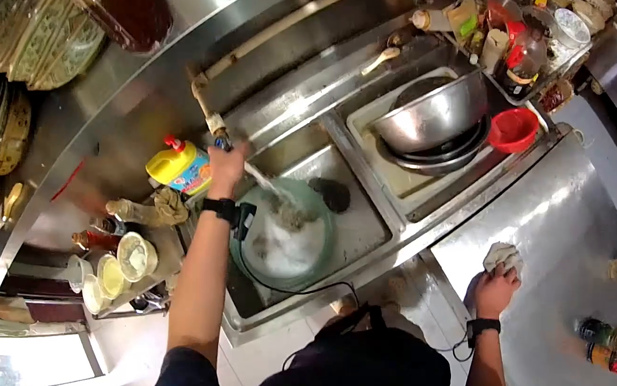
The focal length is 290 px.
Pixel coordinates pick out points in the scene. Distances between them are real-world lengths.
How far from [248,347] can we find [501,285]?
131.8 cm

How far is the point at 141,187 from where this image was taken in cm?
89.5

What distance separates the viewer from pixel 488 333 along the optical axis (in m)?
0.448

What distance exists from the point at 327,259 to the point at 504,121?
26.67 inches

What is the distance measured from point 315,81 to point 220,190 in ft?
1.614

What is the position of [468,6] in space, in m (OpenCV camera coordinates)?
(0.469, -0.542, 0.624)

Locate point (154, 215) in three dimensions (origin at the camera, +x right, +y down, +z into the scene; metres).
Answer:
(-0.512, 0.081, 0.870)

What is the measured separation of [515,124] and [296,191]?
0.727 metres

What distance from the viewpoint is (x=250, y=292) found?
927 millimetres

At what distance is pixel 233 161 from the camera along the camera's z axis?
1.649 ft

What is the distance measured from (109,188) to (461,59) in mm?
1405

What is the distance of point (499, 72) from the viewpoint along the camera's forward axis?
0.665m

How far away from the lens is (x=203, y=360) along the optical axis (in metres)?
0.329

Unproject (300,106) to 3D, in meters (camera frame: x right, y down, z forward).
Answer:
(-0.027, -0.259, 0.850)

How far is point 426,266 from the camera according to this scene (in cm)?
126.1

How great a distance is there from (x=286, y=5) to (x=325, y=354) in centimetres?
83.7

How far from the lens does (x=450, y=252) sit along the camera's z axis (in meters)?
0.648

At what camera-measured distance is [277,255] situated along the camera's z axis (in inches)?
34.84
